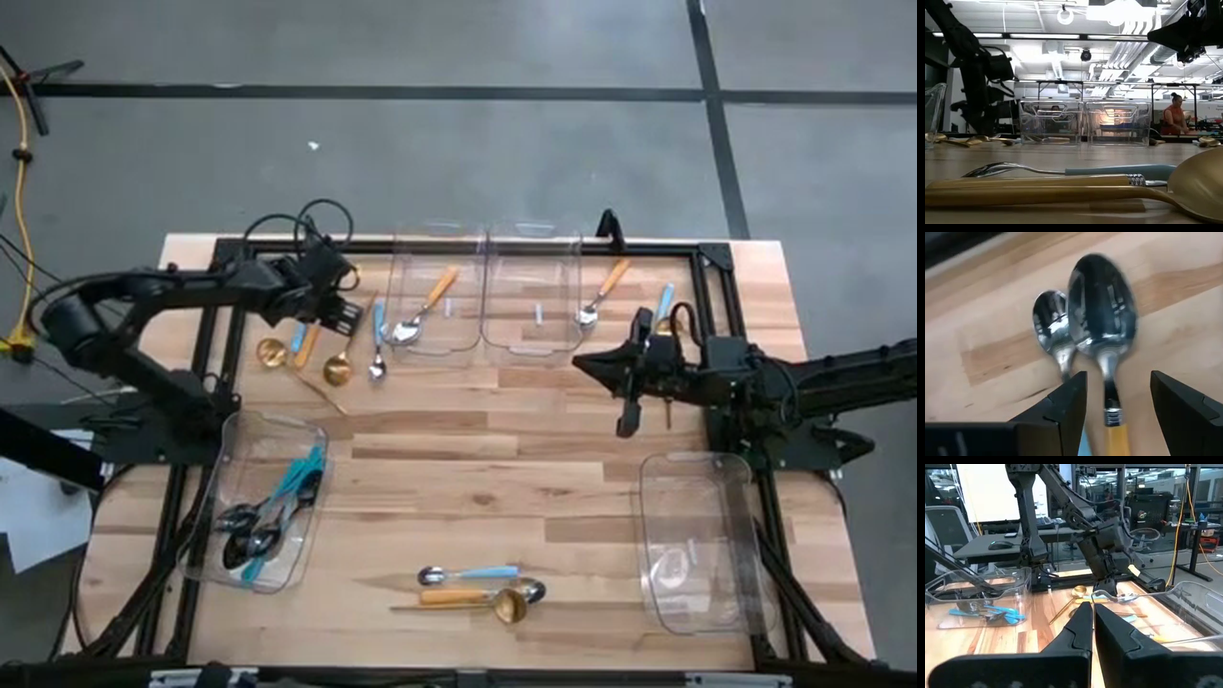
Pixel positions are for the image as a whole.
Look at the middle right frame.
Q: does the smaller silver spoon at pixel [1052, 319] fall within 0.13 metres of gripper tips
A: yep
